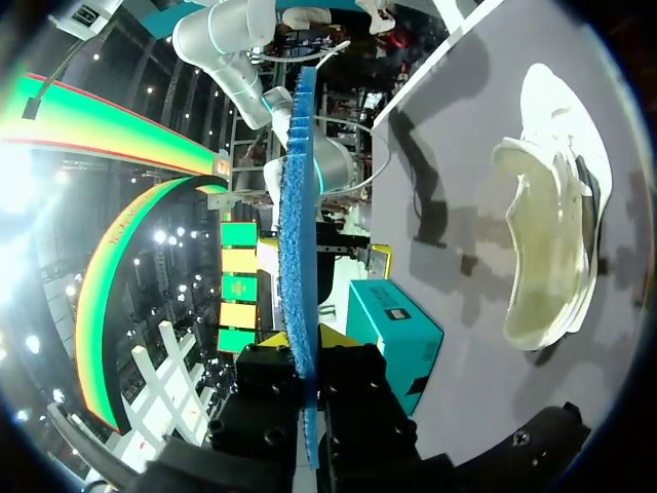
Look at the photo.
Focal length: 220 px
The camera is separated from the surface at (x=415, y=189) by 0.537 metres.
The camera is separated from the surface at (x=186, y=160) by 4.188 metres.
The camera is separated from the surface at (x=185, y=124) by 4.152 metres.
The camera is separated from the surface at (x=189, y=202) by 5.194 metres.
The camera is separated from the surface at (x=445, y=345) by 0.366 metres.
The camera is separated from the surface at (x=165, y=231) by 4.381 metres.
